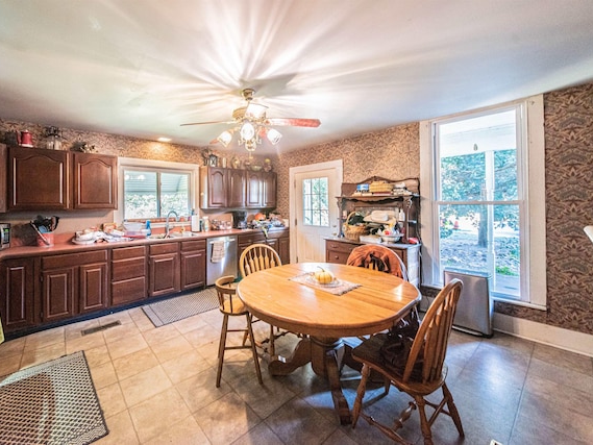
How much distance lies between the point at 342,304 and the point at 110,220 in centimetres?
374

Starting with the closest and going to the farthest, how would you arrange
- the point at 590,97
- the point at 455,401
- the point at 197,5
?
the point at 197,5, the point at 455,401, the point at 590,97

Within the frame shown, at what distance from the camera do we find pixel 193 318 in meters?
3.16

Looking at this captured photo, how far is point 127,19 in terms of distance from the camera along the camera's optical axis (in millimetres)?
1438

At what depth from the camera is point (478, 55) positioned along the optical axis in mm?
1926

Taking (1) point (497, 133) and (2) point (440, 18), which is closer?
(2) point (440, 18)

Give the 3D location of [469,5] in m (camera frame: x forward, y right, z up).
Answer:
(1.43, 0.93, 1.17)

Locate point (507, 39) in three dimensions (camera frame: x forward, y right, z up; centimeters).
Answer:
(173, 137, 119)

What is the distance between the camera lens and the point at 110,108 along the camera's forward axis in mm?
2735

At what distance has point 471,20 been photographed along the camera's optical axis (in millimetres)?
1540

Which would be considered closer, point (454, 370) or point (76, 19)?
point (76, 19)

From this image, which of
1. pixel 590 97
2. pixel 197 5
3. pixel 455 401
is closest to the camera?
pixel 197 5

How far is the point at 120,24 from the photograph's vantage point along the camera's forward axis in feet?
4.85

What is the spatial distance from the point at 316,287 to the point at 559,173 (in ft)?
8.62

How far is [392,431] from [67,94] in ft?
12.0

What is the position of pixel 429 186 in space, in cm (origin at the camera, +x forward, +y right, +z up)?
(337, 170, 47)

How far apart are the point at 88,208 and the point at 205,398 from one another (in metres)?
2.98

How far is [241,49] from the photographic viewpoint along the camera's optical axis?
173 centimetres

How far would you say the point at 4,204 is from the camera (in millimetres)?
2753

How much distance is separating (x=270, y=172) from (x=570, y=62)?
424 centimetres

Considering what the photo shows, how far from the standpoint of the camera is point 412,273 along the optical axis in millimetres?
3249

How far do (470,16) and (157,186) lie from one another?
14.1 feet

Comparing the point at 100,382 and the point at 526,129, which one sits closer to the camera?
the point at 100,382
